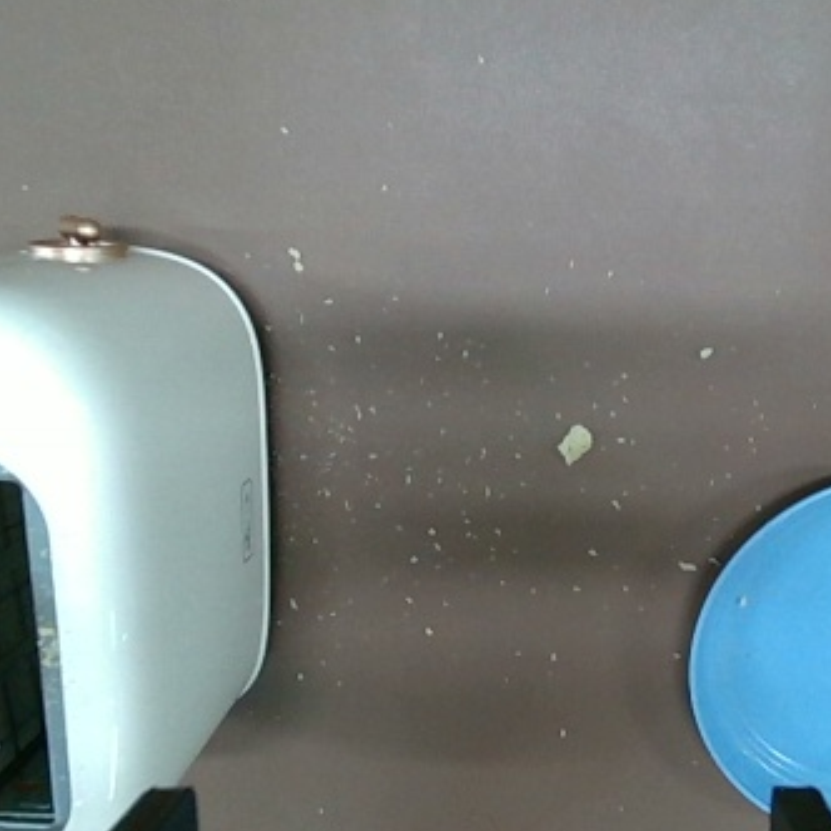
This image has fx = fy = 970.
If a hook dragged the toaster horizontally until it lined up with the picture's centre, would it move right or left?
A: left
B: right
B
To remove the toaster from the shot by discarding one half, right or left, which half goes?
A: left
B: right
A
